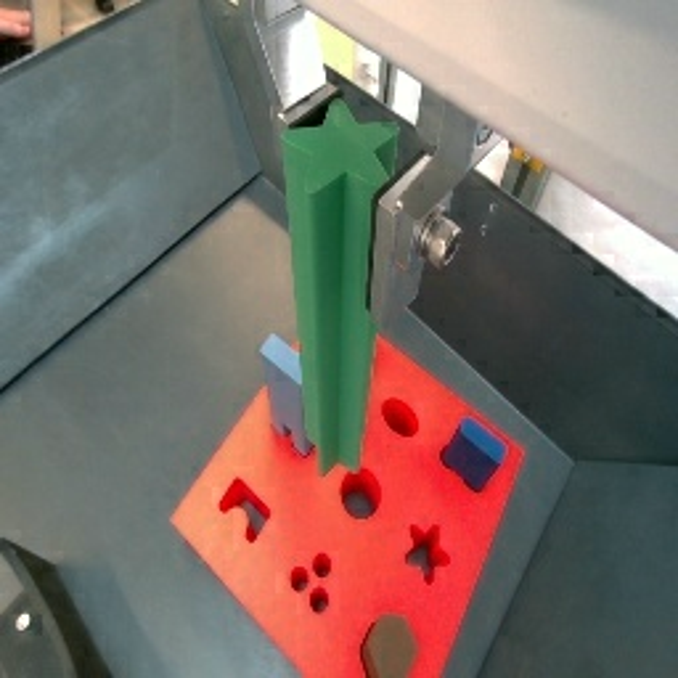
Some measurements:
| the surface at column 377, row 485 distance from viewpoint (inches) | 15 |
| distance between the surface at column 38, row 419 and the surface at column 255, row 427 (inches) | 10 |
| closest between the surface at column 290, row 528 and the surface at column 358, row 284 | surface at column 358, row 284 |
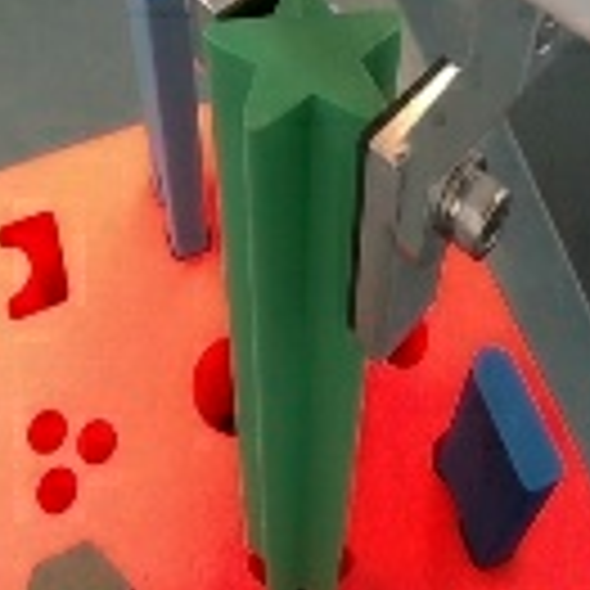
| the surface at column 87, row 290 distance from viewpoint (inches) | 12 |
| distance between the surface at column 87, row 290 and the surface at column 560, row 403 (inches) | 9 |
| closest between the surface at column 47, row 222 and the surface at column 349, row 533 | surface at column 349, row 533 |
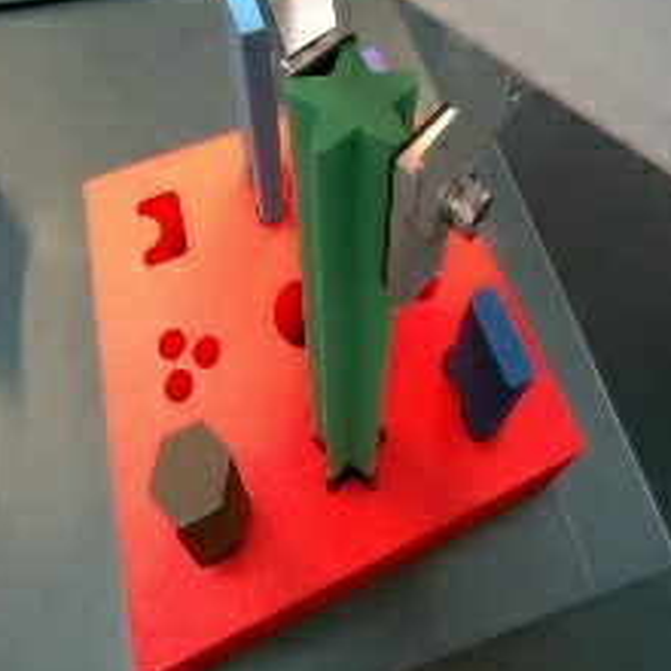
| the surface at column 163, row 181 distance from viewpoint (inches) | 12 |
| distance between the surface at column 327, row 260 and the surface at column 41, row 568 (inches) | 9 |
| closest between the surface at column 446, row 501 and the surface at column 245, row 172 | surface at column 446, row 501 |
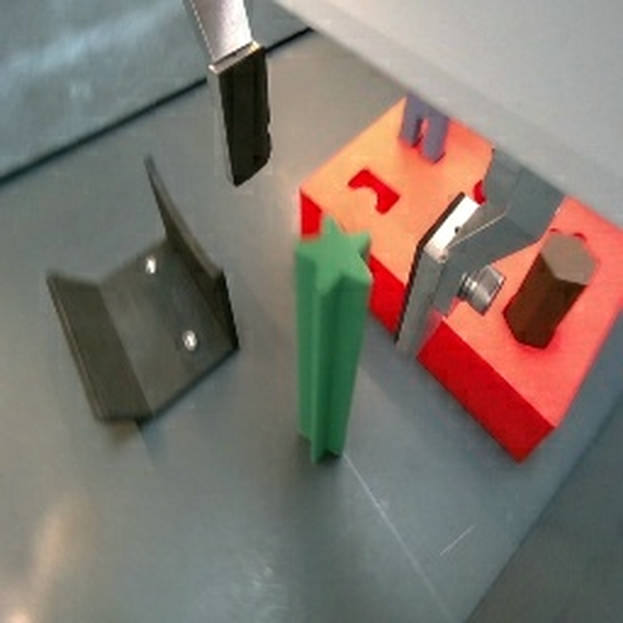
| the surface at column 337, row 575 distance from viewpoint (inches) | 10 |
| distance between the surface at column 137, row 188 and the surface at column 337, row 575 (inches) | 13 |
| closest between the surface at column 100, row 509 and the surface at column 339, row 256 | surface at column 339, row 256 |
